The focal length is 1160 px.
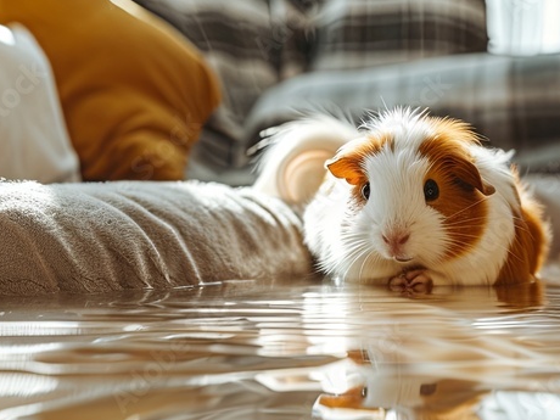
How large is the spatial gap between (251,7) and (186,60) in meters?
0.54

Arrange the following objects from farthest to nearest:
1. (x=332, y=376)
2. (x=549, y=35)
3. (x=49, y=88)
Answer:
(x=549, y=35) > (x=49, y=88) > (x=332, y=376)

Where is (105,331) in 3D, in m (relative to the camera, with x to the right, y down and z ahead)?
(-0.12, 0.08, 0.76)

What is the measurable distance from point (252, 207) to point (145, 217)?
19 centimetres

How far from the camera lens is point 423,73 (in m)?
2.21

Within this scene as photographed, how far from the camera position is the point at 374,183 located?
114 cm

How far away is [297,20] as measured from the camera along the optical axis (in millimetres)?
2618

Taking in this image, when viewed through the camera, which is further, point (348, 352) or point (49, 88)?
point (49, 88)

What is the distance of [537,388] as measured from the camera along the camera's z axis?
22.7 inches

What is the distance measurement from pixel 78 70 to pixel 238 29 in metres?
0.59

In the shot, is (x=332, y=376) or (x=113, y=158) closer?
(x=332, y=376)

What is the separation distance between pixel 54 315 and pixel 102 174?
1040mm

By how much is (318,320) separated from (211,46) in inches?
60.6

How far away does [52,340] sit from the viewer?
28.4 inches

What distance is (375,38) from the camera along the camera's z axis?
2568 mm

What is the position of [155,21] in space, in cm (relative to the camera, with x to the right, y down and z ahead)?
(-22, -33, 204)

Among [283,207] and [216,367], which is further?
[283,207]

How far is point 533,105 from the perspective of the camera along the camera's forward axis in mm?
2129

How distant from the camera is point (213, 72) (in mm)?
2043

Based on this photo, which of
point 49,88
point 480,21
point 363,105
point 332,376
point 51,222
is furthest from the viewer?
point 480,21

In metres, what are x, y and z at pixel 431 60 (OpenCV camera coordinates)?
(0.33, -0.33, 2.53)

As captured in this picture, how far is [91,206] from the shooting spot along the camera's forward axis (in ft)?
3.56

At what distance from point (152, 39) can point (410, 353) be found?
1350 millimetres
